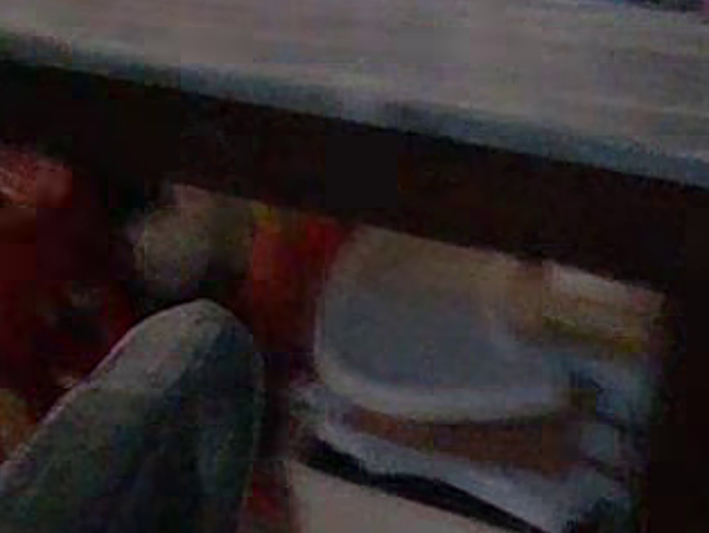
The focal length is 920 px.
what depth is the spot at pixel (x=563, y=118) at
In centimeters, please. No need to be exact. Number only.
50
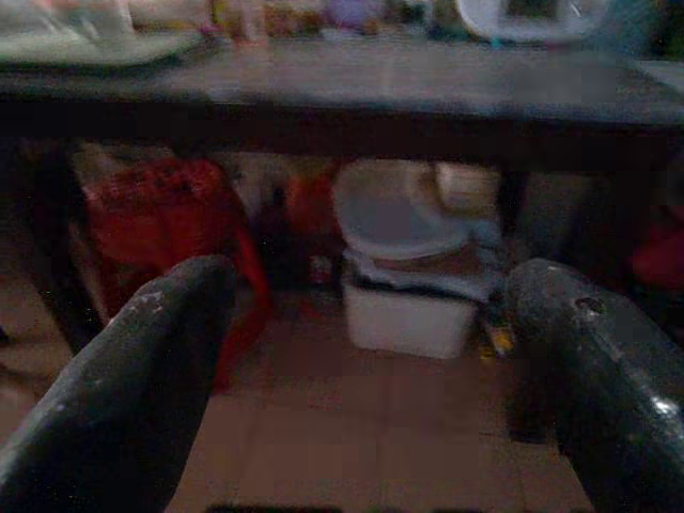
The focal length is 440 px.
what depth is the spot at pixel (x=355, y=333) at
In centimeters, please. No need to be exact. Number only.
109
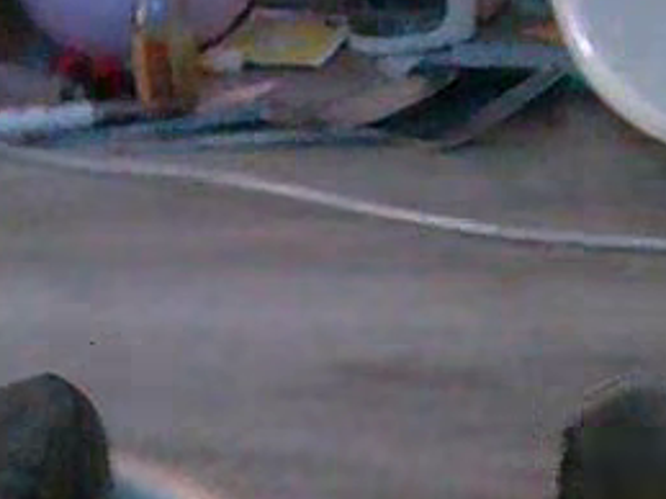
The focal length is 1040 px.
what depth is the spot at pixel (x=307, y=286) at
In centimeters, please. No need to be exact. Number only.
29
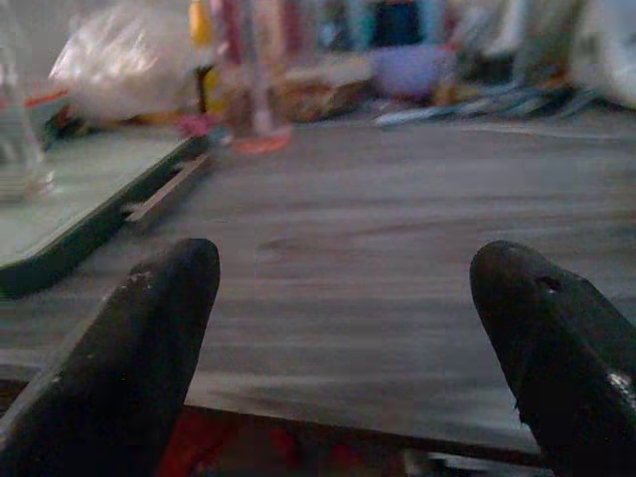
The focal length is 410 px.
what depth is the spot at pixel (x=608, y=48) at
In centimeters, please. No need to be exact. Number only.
44
